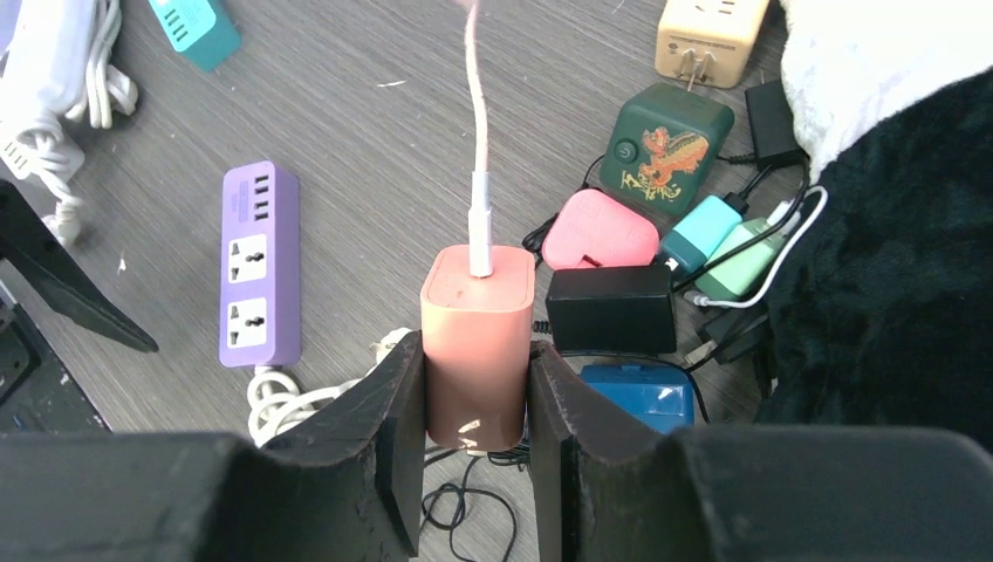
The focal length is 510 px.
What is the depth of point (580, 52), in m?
0.379
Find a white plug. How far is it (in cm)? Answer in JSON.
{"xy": [709, 28], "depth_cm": 30.0}
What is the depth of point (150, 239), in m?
0.449
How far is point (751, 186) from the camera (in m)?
0.317
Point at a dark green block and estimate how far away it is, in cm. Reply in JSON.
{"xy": [673, 123], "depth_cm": 27.4}
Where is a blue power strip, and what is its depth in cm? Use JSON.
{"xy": [650, 389], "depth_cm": 25.7}
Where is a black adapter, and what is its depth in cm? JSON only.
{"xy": [608, 303], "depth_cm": 28.8}
